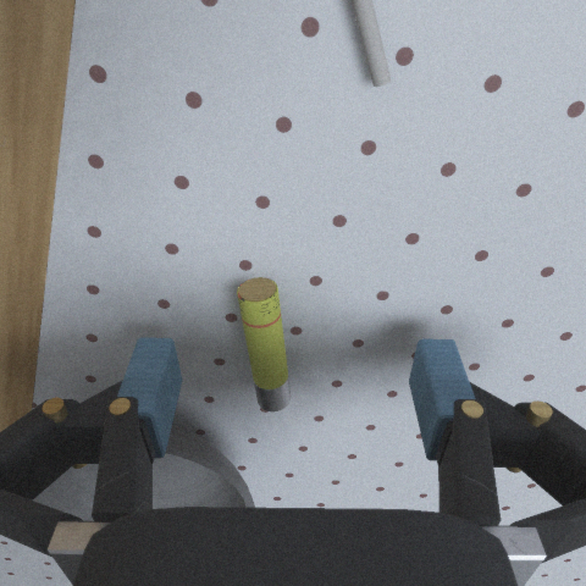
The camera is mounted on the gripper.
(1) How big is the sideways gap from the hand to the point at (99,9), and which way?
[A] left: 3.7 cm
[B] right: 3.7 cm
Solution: [A]
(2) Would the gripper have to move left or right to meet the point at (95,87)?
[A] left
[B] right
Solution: [A]
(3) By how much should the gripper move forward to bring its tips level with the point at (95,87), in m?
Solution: 0.009 m
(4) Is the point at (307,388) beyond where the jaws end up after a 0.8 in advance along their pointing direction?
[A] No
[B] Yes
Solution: [A]
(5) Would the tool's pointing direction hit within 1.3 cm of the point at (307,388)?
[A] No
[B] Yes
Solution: [A]
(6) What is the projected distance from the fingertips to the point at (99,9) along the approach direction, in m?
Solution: 0.009 m
